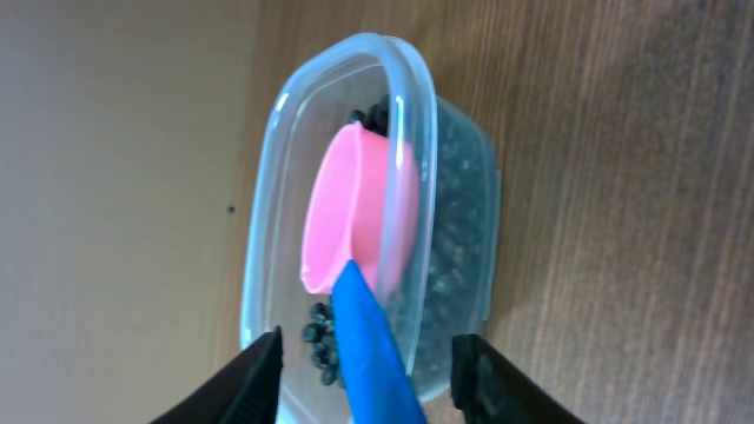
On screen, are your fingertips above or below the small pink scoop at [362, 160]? In the picture, the fingertips are below the small pink scoop at [362, 160].
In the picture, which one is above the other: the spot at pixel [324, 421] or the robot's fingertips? In the picture, the robot's fingertips are above the spot at pixel [324, 421].
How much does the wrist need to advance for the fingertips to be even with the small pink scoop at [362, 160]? Roughly 2.4 in ahead of the tips.
